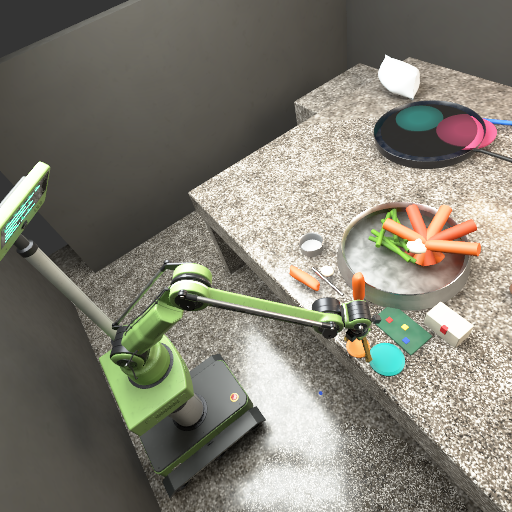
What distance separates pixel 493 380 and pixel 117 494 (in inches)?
62.97

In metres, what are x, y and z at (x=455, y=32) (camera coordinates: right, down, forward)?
(1.328, -1.488, 2.465)

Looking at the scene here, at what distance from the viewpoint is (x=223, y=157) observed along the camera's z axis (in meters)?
3.226

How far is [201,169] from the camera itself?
316.6 cm

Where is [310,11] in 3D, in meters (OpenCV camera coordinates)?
(0.428, -1.918, 2.905)

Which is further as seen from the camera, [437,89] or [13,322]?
[437,89]

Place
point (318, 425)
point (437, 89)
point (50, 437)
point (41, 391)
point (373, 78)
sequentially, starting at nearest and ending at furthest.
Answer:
point (50, 437) → point (41, 391) → point (318, 425) → point (437, 89) → point (373, 78)

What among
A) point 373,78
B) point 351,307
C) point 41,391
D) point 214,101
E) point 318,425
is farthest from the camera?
point 214,101

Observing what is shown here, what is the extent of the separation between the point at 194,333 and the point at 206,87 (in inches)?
71.29

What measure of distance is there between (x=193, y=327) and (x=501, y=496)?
192.6cm

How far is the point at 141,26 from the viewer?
2.297 m

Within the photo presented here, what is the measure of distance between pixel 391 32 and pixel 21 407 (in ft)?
10.945

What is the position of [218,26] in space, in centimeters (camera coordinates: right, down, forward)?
(-26.0, -159.0, 256.5)

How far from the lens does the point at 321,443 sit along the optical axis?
1994mm

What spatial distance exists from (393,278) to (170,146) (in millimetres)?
2026

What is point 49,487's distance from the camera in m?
1.234

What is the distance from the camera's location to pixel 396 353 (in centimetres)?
139.6

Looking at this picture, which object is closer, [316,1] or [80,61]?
[80,61]

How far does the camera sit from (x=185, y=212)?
333.2 cm

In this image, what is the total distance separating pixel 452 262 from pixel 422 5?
6.604ft

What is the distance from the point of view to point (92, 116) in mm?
2430

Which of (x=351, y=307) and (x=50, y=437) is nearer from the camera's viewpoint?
(x=351, y=307)

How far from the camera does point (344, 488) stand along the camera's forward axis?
184.9 centimetres
